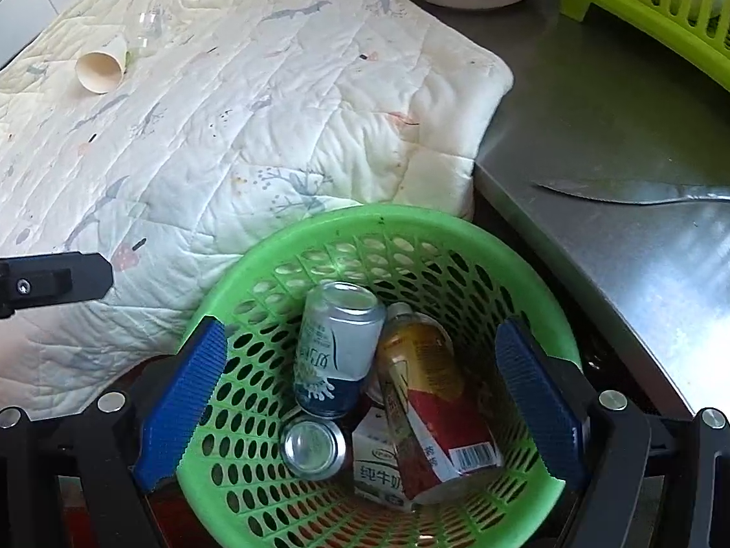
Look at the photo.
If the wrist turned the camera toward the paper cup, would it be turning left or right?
left
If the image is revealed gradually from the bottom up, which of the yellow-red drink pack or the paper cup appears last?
the paper cup
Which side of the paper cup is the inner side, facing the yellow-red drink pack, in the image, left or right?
right
